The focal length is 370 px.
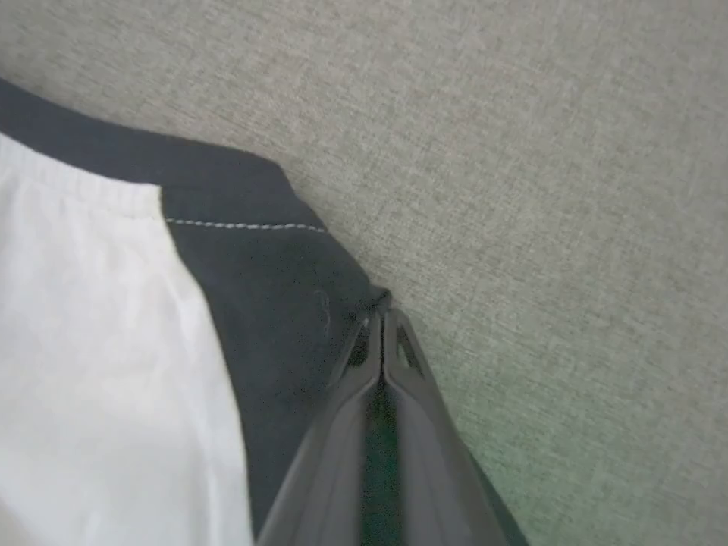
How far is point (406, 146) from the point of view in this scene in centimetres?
10.6

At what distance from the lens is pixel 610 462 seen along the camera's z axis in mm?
95

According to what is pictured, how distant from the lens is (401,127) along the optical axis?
10.7cm

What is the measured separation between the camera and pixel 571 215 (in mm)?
103

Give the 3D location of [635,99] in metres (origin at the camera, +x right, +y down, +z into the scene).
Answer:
(0.082, -0.052, 0.106)

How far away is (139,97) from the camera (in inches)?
4.33

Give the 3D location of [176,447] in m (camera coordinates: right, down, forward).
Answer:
(-0.046, 0.043, 0.094)

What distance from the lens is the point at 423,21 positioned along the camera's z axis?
0.112m

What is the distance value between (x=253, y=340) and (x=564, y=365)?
0.273 ft

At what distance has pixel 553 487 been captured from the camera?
95mm

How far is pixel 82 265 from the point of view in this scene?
101 mm

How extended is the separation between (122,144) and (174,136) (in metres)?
0.014

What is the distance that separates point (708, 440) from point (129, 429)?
0.155 metres

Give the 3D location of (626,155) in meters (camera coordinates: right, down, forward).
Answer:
(0.077, -0.035, 0.104)

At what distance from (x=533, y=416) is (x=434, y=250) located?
5.2cm

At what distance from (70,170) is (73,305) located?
3.7 centimetres

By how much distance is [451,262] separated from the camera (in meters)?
0.103

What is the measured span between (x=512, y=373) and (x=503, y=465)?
2.4 cm
